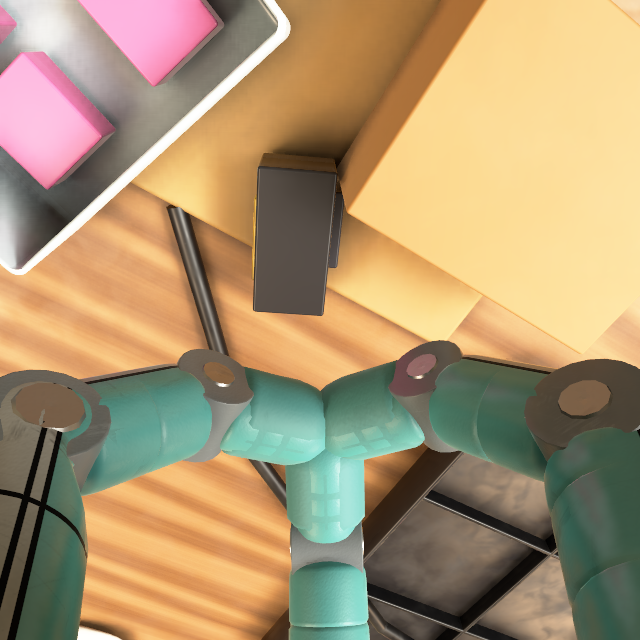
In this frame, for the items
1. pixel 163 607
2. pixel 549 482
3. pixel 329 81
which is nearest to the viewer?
pixel 549 482

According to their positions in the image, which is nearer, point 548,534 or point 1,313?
point 1,313

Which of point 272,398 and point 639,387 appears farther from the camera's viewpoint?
point 272,398

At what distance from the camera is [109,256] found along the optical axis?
0.431 m

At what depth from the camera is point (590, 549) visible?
0.197ft

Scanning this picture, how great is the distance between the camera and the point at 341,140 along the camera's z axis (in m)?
0.382

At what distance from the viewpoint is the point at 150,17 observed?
307mm

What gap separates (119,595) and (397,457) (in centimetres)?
37.2

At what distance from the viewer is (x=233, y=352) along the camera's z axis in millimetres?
475

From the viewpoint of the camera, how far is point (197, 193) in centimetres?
39.7

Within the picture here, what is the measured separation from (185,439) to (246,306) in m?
0.365

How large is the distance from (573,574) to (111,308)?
0.443 meters

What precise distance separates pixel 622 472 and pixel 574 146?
26.1 cm

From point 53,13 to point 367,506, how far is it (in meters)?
0.503

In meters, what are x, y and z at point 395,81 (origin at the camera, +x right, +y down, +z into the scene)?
(0.049, -0.154, 0.347)

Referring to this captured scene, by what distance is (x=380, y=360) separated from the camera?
0.483 meters

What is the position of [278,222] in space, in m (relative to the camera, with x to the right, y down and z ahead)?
(-0.028, -0.065, 0.359)

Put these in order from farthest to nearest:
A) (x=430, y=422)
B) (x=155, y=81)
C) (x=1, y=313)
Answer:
(x=1, y=313)
(x=155, y=81)
(x=430, y=422)

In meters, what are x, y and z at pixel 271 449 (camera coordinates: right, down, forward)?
(-0.010, 0.026, 0.108)

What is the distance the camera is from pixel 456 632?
2.100ft

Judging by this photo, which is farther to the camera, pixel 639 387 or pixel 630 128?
pixel 630 128

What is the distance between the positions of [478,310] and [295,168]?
211mm

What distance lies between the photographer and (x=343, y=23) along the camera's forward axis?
34.8 centimetres
